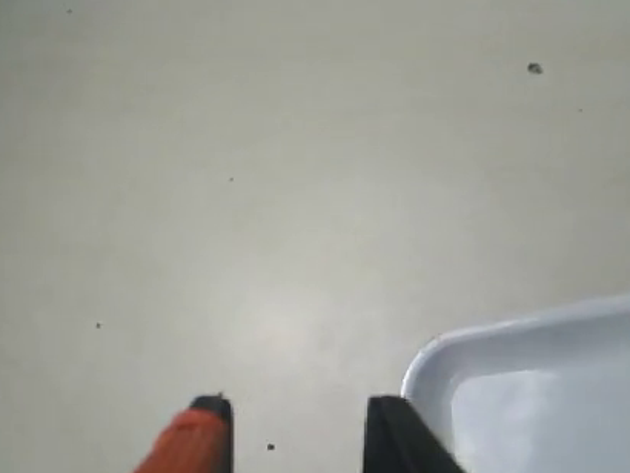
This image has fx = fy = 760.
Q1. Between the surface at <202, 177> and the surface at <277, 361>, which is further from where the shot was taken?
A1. The surface at <202, 177>.

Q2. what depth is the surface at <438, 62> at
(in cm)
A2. 35.8 centimetres.

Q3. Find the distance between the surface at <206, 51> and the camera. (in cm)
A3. 48.4 centimetres.

